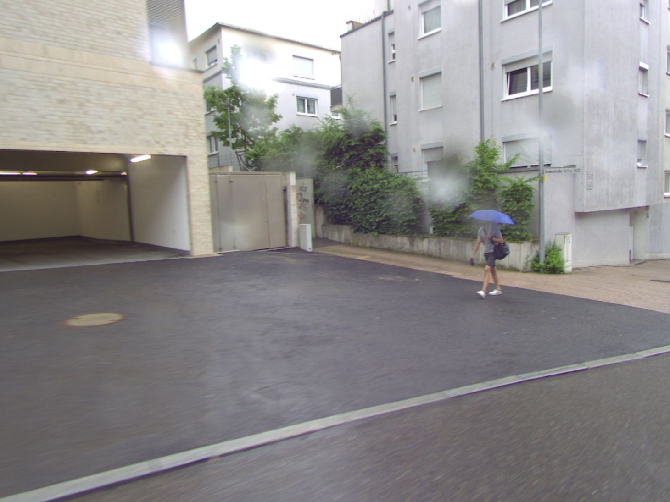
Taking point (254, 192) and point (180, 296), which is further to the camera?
point (254, 192)

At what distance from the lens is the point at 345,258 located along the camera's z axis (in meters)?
14.6

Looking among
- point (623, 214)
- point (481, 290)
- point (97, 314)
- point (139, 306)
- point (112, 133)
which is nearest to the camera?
point (97, 314)

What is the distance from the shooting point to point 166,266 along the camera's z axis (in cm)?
1051

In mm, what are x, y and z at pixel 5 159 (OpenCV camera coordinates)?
(-9563, -2567, 13583)

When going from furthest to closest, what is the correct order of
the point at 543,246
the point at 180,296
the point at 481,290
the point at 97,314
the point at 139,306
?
the point at 543,246
the point at 481,290
the point at 180,296
the point at 139,306
the point at 97,314

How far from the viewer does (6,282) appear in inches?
332

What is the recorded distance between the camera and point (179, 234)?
12979 millimetres

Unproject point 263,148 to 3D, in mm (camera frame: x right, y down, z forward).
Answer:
(-3623, -5067, 23347)

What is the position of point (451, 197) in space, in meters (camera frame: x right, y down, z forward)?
(3.77, -1.66, 14.54)

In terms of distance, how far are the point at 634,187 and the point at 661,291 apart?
27.9 ft

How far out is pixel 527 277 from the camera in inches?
460

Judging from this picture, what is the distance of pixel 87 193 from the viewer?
20.1m

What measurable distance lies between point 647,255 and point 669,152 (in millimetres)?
5034

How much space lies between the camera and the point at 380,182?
1690cm

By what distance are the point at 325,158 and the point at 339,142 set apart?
989 millimetres

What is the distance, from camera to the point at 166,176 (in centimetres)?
1327

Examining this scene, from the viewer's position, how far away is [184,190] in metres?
12.5

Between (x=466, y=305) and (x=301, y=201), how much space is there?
10045mm

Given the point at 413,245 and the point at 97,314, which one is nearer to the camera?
the point at 97,314

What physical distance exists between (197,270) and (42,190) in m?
15.2

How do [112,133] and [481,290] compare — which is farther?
[112,133]

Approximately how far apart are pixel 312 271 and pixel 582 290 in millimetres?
6218
